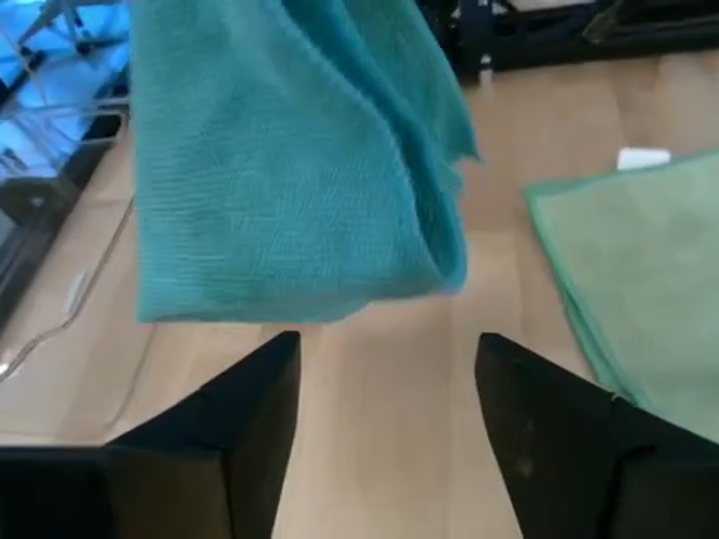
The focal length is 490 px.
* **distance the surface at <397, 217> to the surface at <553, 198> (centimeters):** 31
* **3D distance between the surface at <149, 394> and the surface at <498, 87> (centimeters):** 41
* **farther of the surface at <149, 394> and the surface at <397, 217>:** surface at <149, 394>
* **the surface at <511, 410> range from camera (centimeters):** 9
